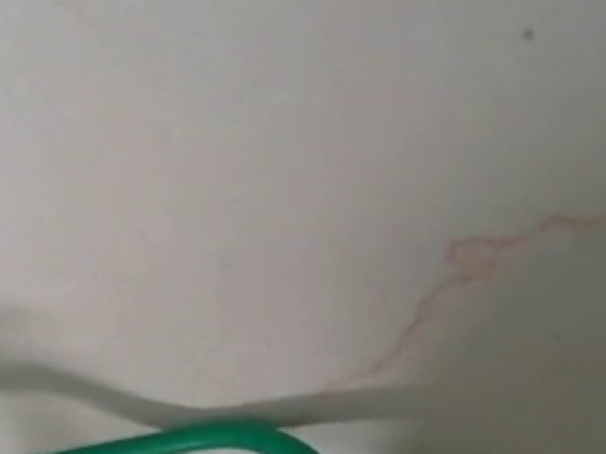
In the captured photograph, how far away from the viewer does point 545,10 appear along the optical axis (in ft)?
0.234

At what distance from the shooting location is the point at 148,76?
0.300ft

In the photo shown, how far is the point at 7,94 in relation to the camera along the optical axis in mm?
101

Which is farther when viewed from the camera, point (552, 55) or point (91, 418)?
point (91, 418)

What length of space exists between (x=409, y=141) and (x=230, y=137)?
19mm

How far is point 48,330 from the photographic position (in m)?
0.106

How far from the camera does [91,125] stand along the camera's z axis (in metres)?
0.096

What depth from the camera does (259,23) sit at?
84 mm

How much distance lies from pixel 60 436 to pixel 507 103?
69mm

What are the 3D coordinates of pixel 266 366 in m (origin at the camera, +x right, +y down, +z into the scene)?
(-0.004, 0.015, 0.092)

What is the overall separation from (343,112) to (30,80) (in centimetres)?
3.8

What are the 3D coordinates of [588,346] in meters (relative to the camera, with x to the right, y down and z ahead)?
(0.025, 0.010, 0.075)

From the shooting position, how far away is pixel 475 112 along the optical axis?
76 millimetres

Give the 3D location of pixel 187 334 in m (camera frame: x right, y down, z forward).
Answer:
(-0.012, 0.012, 0.096)

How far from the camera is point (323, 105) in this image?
0.083 metres

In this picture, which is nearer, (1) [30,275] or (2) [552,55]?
(2) [552,55]

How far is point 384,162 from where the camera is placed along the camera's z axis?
8.1cm

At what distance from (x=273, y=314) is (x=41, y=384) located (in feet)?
0.119

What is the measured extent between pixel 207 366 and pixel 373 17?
0.133 ft
